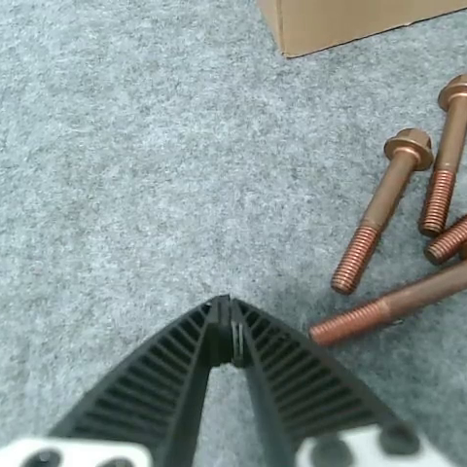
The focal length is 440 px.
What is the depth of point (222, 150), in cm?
20.7
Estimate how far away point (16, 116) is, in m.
0.230
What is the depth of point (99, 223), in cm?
19.5
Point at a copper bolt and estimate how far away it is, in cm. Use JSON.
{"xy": [409, 150], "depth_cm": 18.1}
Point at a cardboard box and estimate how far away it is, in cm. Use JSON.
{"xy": [305, 26], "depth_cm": 20.8}
